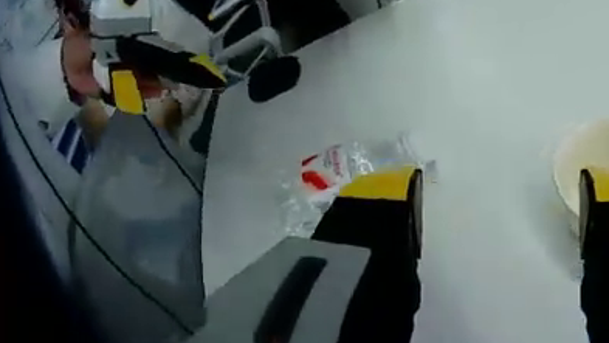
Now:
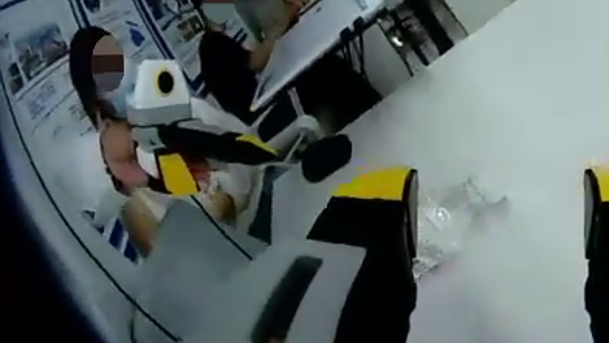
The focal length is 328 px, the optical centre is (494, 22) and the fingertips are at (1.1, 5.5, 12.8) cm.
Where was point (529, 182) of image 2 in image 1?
[461, 155]
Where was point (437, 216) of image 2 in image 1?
[360, 163]
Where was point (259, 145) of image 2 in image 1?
[210, 68]
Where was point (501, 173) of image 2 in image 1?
[434, 138]
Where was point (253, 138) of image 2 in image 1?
[205, 60]
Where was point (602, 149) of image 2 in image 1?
[541, 141]
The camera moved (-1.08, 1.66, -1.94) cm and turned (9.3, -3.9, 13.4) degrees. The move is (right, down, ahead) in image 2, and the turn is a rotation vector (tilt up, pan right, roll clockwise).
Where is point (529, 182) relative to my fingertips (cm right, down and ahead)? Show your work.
Same point in image 1: (461, 155)
Lens distortion: too large to triangulate
Depth by eye ≈ 27.6 cm
Right of the camera ≈ 3.2 cm
Down from the camera ≈ 14.8 cm
From the fingertips = (right, down, depth) − fingertips = (3.2, 14.8, 27.6) − (1.1, 5.5, 12.8) = (2.1, 9.3, 14.8) cm
If I closed now, would that point be between the fingertips? no
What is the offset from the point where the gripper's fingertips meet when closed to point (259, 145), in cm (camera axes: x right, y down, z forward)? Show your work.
Same point in image 1: (210, 68)
Lens distortion: large, but it mostly cancels out here
With the camera's turn undone = (210, 68) rotated by (-9.3, 3.9, -13.4) degrees = (258, 183)
Parallax in y = 183 − 145 = 38 px
Pixels from centre = 183 − 22 = 161 px
Depth = (focal length × move down − pixels from centre × move ahead) ÷ parallax = (328 × 1.66 − 161 × (-1.94)) ÷ 38 = (544.48 − (-312.34)) ÷ 38 = 856.82 ÷ 38 = 22.5 cm
Right of the camera ≈ -21.3 cm
Down from the camera ≈ 11.1 cm
From the fingertips = (right, down, depth) − fingertips = (-21.3, 11.1, 22.5) − (1.1, 5.5, 12.8) = (-22.4, 5.6, 9.7) cm
If I closed now, would that point be between the fingertips? no
